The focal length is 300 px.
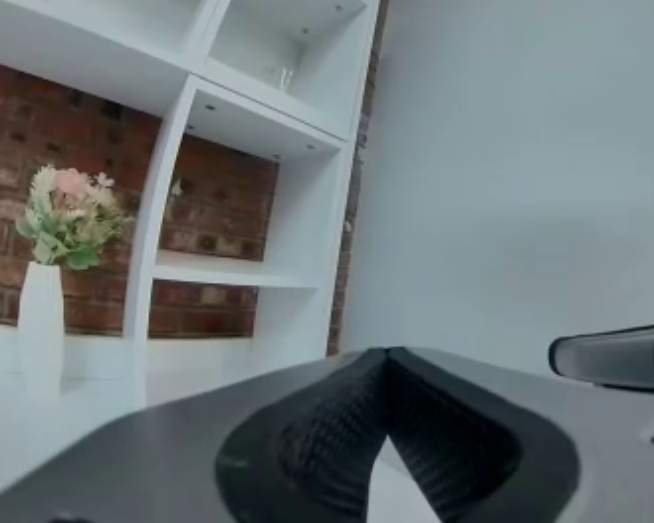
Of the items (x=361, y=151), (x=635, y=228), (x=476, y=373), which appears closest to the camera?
(x=476, y=373)

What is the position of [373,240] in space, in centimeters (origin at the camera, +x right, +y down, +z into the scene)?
(14.0, -6.1, 89.9)

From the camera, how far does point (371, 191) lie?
920 mm

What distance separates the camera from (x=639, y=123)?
35.2cm

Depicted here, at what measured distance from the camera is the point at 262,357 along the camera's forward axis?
26.35 inches

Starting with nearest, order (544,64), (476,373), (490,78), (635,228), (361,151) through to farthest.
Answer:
(476,373) < (635,228) < (544,64) < (490,78) < (361,151)

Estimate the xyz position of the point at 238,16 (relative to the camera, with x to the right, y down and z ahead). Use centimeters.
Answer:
(-22.9, -55.0, 55.0)

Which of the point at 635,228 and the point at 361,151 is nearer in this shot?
the point at 635,228

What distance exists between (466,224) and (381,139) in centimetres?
42.3

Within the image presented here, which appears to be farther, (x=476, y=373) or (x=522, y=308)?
(x=522, y=308)

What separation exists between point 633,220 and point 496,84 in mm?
471

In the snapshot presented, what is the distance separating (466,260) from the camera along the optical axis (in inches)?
26.19

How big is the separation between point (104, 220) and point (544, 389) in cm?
56.7

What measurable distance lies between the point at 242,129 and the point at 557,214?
2.106ft

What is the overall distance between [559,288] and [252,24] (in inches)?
35.80

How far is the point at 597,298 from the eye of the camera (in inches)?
17.39

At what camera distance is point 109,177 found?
0.54 metres

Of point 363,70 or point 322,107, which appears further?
point 322,107

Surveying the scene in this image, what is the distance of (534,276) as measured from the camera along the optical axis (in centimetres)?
54.2

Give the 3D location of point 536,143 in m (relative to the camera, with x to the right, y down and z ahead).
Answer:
(0.465, -0.253, 0.530)

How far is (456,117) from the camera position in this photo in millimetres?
690

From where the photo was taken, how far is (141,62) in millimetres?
317

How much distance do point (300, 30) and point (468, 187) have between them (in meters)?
0.58
